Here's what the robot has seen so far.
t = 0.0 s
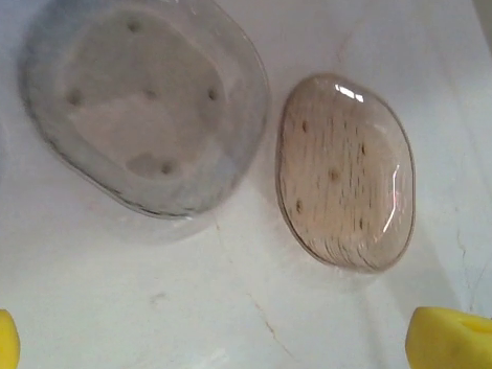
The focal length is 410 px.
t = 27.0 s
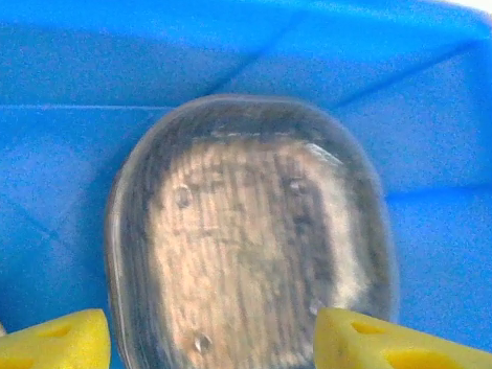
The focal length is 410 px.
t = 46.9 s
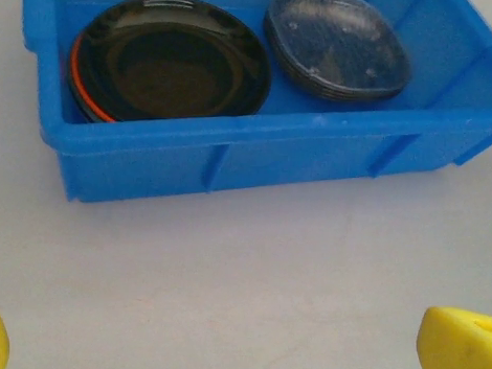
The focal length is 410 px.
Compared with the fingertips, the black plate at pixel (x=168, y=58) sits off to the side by 3.4cm left.
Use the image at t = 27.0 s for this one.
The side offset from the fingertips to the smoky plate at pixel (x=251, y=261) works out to 2.0cm right.
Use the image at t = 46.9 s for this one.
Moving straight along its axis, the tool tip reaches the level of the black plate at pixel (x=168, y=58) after 27.7cm.
